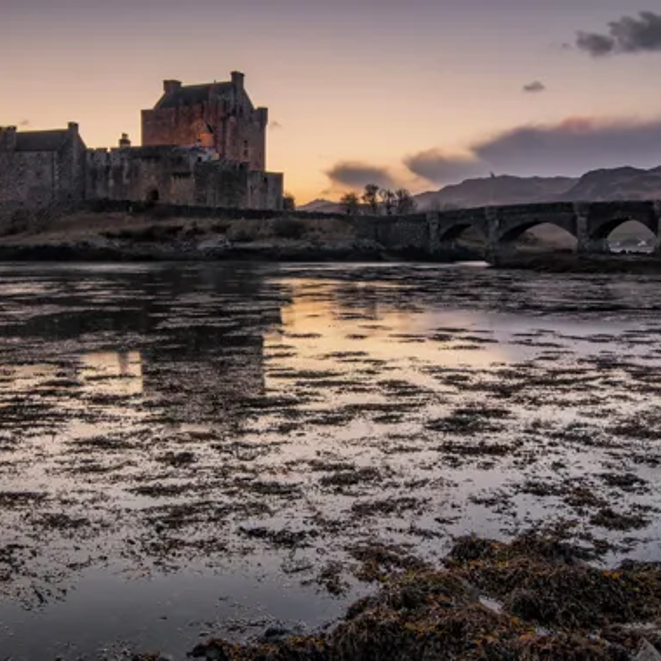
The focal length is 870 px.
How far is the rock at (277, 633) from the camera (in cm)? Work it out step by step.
Opposite edges: (263, 634), (292, 632)
Real size ≈ 14.2 cm
Size in pixels = sqrt((292 - 263)^2 + (634 - 632)^2) = 29 px
Distance = focal length * real size / size in pixels = 870 * 14.2 / 29 = 426.0 cm
